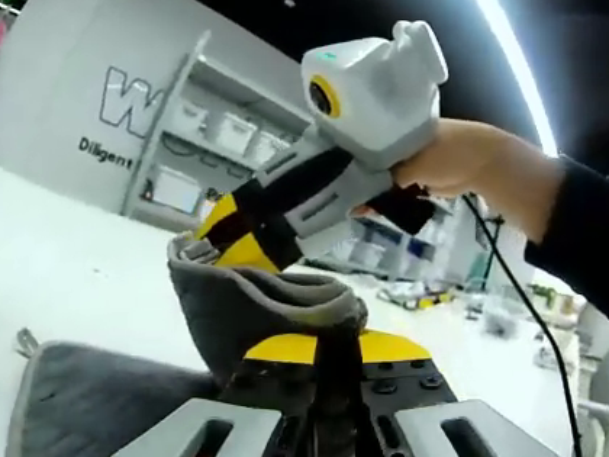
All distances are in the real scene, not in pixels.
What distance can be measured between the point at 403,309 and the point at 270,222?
3.128 feet

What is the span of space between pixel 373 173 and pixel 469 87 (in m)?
3.34

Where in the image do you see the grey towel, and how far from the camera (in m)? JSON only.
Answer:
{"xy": [110, 405], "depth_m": 0.152}

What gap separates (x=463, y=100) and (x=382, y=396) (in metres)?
3.70

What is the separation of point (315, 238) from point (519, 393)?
504 millimetres

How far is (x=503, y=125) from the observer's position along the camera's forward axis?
311.4 centimetres

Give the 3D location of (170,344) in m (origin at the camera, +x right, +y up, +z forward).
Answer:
(-0.158, -0.139, 0.320)

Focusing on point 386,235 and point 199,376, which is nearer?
point 199,376

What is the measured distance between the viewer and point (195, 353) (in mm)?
326

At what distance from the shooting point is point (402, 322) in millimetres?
812

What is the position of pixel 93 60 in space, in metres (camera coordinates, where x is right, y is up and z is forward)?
(-1.826, 1.314, 1.841)

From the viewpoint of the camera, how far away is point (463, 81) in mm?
2638

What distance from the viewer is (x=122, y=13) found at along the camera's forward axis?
185.0 cm

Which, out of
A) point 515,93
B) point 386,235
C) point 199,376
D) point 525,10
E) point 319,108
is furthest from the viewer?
point 386,235

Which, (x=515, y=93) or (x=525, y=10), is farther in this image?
(x=515, y=93)

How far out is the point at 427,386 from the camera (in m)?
0.07

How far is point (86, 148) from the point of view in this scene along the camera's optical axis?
2017 mm

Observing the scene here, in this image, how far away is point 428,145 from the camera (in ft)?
0.61
